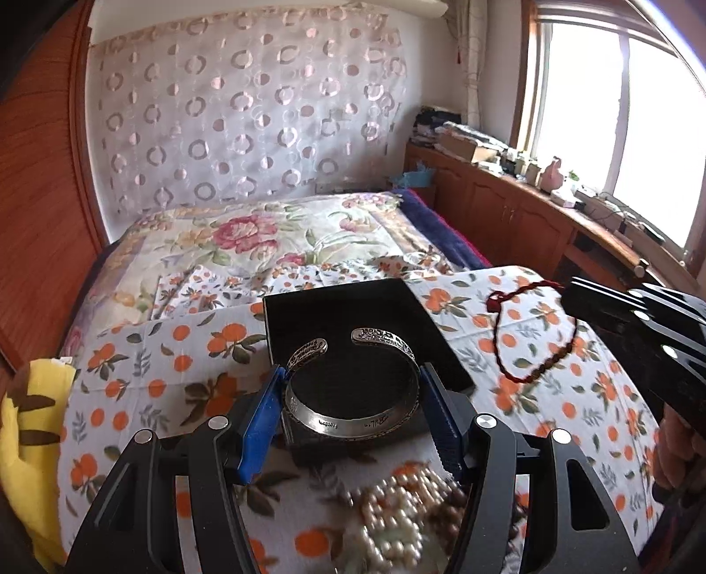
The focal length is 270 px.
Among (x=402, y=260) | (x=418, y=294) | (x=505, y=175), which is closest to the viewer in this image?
(x=418, y=294)

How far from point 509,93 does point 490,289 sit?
197.5cm

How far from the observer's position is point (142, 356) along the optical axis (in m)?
0.220

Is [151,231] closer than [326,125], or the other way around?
[151,231]

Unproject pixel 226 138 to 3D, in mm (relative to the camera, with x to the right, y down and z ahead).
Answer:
(-872, -1113, 1484)

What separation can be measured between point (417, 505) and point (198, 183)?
2.105 m

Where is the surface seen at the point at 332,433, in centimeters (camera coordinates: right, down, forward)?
(-1.0, 6.6, 12.2)

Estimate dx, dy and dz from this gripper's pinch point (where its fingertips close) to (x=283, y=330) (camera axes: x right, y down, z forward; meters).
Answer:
(-0.061, -0.008, 0.101)

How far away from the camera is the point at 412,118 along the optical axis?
1.819 m

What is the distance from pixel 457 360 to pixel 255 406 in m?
0.146

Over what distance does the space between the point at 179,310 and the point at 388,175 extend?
6.438 ft

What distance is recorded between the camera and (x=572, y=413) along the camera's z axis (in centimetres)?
19.7

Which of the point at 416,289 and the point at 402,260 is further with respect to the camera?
the point at 402,260

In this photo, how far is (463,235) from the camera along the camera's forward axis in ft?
5.446

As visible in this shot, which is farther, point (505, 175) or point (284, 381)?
point (505, 175)

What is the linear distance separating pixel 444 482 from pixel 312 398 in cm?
12.7

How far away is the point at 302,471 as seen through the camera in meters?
0.166

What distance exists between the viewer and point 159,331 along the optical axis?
0.812 feet

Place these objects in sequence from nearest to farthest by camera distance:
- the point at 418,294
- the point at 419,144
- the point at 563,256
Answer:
the point at 418,294 → the point at 563,256 → the point at 419,144

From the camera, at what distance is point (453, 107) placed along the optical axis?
1713 mm

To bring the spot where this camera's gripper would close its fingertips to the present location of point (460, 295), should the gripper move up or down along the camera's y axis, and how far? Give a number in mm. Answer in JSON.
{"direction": "up", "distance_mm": 41}

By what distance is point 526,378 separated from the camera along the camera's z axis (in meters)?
0.235

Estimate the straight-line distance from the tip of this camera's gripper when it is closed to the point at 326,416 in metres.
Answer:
0.026

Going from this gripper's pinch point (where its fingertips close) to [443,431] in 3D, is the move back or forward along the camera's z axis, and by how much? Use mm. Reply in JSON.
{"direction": "back", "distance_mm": 49}

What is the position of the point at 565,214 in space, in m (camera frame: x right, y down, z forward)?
(1.005, -0.406, 0.943)

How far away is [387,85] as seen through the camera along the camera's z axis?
157.2 centimetres

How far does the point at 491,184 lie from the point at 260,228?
1.285m
